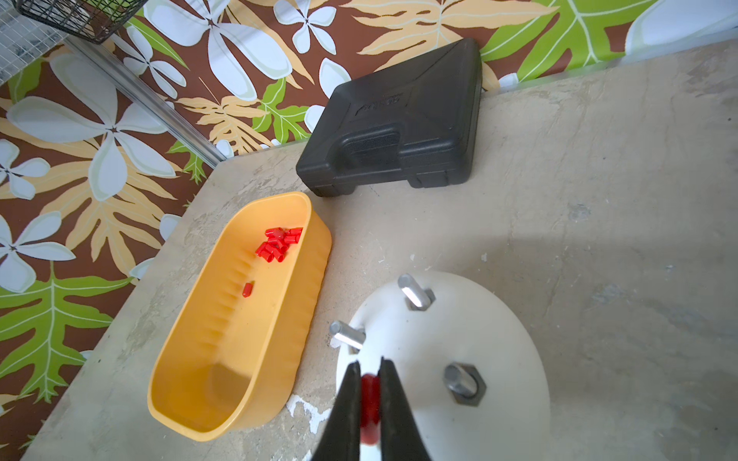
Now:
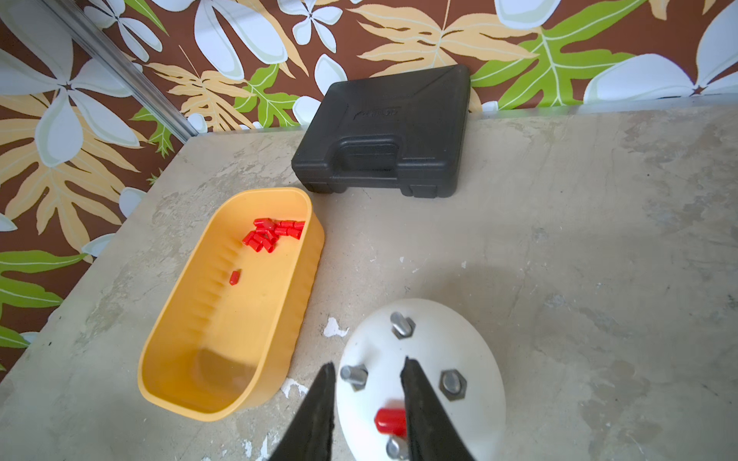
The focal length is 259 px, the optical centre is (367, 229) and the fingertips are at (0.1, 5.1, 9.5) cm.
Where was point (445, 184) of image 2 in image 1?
[456, 168]
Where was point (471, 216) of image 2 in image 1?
[491, 201]
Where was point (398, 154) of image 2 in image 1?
[399, 142]
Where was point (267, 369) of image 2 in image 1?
[264, 380]
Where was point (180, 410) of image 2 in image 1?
[179, 427]
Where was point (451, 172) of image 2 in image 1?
[460, 152]
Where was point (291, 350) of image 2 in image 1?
[296, 363]
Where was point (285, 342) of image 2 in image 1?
[287, 354]
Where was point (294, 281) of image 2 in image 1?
[293, 284]
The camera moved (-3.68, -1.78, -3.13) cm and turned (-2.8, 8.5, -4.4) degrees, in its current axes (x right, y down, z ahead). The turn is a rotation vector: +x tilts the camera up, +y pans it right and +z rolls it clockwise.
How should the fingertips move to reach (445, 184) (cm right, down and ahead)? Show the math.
In image 1: (456, 168)
Lens distortion: small
Without the rotation = (456, 168) rotated by (2.8, -8.5, 4.4) degrees = (420, 163)
Disparity in x = 420 - 445 = -25 px
Pixels from centre = 420 - 367 = 53 px
Depth = (focal length * move right - pixels from centre * move ahead) / disparity = (259 * (-3.68) - 53 * (-3.13)) / (-25) = (-953.12 - (-165.89)) / (-25) = -787.23 / (-25) = 31.5 cm
Right of the camera ~ 9.5 cm
Down from the camera ~ -5.1 cm
Offset = (right, down, depth) - fingertips = (9.5, -5.1, 31.5) - (0.1, 5.1, 9.5) = (9.4, -10.2, 22.0) cm
Between the fingers? no
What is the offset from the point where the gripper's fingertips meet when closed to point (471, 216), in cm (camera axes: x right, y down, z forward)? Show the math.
In image 1: (491, 201)
Lens distortion: small
Without the rotation = (491, 201) rotated by (2.8, -8.5, 4.4) degrees = (449, 198)
Disparity in x = 449 - 471 = -22 px
Pixels from centre = 449 - 367 = 82 px
Depth = (focal length * move right - pixels from centre * move ahead) / disparity = (259 * (-3.68) - 82 * (-3.13)) / (-22) = (-953.12 - (-256.66)) / (-22) = -696.46 / (-22) = 31.7 cm
Right of the camera = (x - centre x) * depth / focal length = (471 - 367) * 31.7 / 259 = 12.7 cm
Down from the camera = (y - centre y) * depth / focal length = (216 - 229) * 31.7 / 259 = -1.6 cm
Offset = (right, down, depth) - fingertips = (12.7, -1.6, 31.7) - (0.1, 5.1, 9.5) = (12.6, -6.7, 22.2) cm
Between the fingers? no
